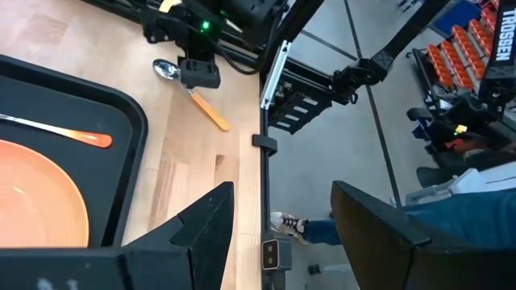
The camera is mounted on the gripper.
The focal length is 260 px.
(1) Suppose I mirror this picture across its horizontal axis. Would the tray at [47, 97] then appear on the right or left?
(a) right (b) left
Solution: (b) left
(2) Which side of the frame should the arm head for if it wants to touch the tray at [47, 97]: left or right?
(a) right (b) left
Solution: (b) left
